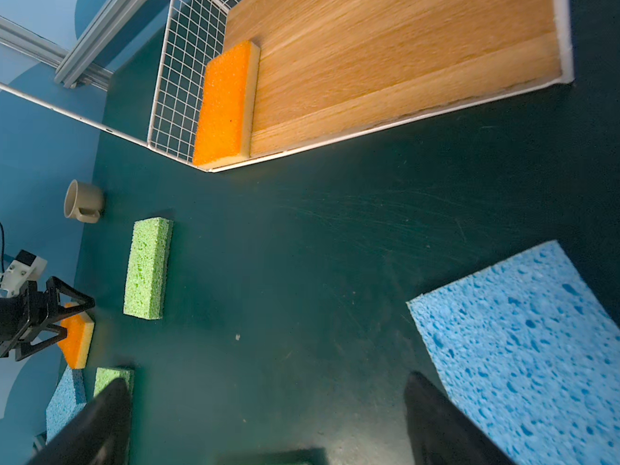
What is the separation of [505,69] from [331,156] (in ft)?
0.387

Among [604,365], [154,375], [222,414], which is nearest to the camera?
[604,365]

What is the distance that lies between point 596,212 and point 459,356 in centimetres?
9.0

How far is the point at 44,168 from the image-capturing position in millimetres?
577

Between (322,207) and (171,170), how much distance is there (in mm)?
259

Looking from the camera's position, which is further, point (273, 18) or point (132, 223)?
point (132, 223)

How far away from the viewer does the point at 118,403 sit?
0.275ft

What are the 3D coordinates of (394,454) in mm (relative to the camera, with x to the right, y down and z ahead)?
(48, 123, 206)

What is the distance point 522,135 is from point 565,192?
1.39 inches

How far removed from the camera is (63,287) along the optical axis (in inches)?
16.69

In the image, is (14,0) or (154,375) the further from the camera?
(14,0)

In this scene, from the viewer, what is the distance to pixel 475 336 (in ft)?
0.585

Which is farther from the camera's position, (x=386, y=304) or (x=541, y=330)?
(x=386, y=304)

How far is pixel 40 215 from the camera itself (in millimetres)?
572

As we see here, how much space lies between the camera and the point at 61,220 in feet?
1.973

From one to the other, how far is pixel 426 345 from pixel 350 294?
0.060m

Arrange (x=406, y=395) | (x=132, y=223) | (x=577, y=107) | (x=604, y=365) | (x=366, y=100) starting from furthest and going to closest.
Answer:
(x=132, y=223) > (x=366, y=100) > (x=577, y=107) > (x=604, y=365) > (x=406, y=395)

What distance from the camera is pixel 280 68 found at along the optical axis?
0.958ft

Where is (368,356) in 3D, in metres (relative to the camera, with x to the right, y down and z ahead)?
(0.036, 0.075, 0.222)

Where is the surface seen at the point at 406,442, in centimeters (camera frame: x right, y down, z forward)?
(5.4, 11.4, 20.3)

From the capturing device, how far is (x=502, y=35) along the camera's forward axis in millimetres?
190

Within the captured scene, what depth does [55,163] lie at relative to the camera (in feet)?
1.941

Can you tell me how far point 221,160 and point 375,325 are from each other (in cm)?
19.6
